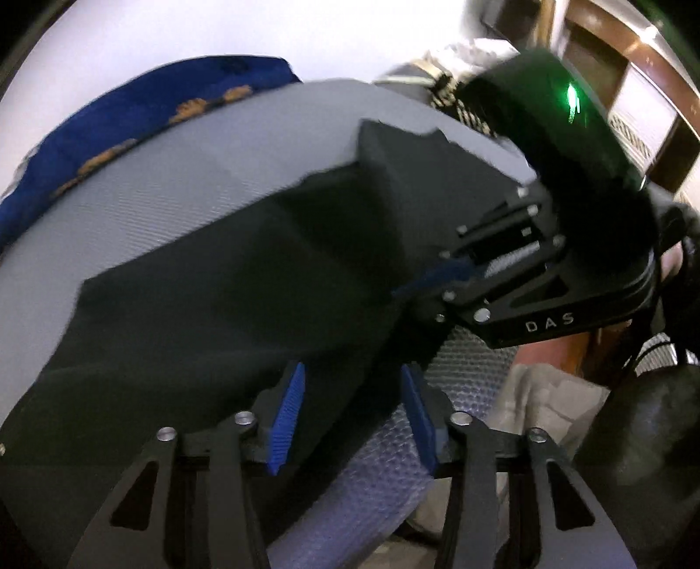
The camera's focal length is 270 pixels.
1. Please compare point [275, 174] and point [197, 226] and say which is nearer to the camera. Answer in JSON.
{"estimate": "point [197, 226]"}
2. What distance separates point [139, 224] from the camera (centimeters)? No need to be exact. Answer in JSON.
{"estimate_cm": 20}
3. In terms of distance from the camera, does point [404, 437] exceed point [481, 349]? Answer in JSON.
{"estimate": false}
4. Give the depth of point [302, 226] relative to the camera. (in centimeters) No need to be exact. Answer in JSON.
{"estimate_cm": 22}
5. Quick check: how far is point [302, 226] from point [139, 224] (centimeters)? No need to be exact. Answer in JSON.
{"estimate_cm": 18}
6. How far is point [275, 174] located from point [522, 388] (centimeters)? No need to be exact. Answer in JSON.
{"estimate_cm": 32}
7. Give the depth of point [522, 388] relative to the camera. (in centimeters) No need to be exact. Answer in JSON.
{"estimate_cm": 18}
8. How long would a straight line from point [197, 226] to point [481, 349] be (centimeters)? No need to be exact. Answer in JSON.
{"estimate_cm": 26}
